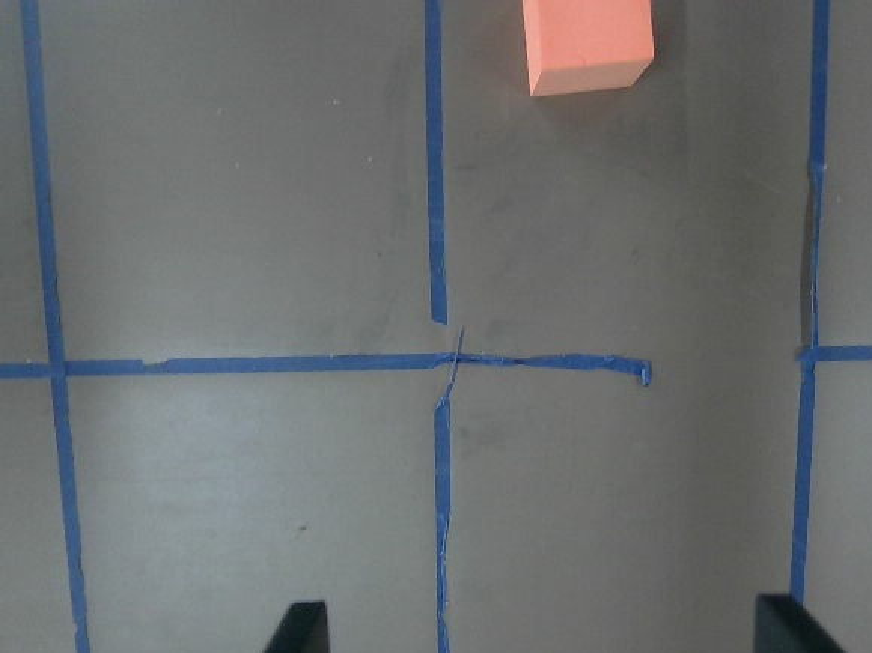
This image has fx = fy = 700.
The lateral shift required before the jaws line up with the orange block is 1.5 inches to the right.
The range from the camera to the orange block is 14.5 inches.
